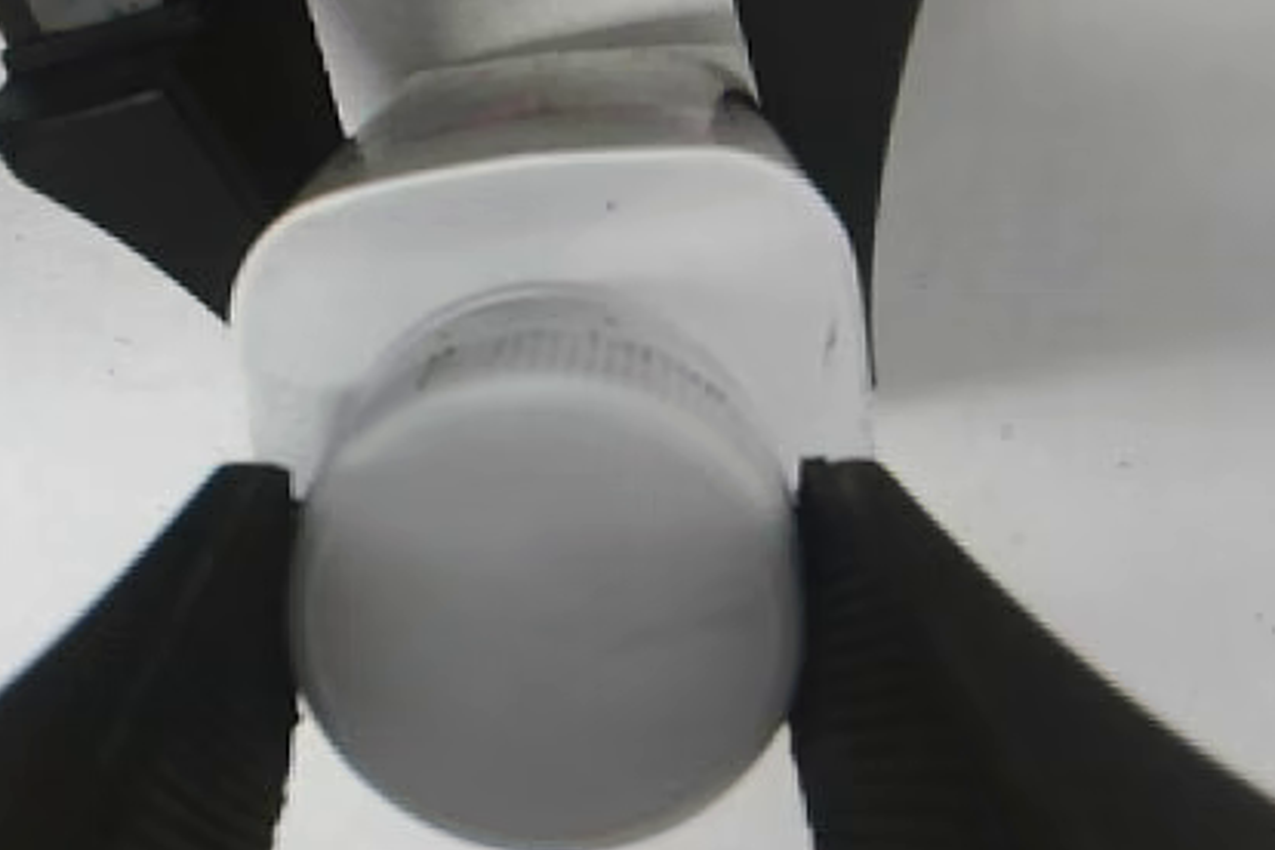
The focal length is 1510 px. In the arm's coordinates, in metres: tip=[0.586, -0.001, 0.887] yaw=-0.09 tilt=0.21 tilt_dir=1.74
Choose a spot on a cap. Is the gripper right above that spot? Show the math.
Cap: pixel (543, 611)
Spot straight below the gripper: (550, 577)
Offset right in the picture: about 0.000 m
Offset up in the picture: about 0.004 m
Picture right, in the arm's axes = (cos(yaw), sin(yaw)) = (cos(-0.09), sin(-0.09)) = (0.996, -0.090)
Picture up, in the arm's axes = (-sin(yaw), cos(yaw)) = (0.090, 0.996)
Move = offset right * picture right + offset up * picture up = 0.000 * (0.996, -0.090) + 0.004 * (0.090, 0.996) = (0.000, 0.004) m
Goal = tip + move = (0.586, -0.001) + (0.000, 0.004) = (0.586, 0.003) m
Length of the move = sqrt(0.000^2 + 0.004^2) = 0.004 m
Lined up (within 0.02 m)? 0.004 < 0.02, so yes
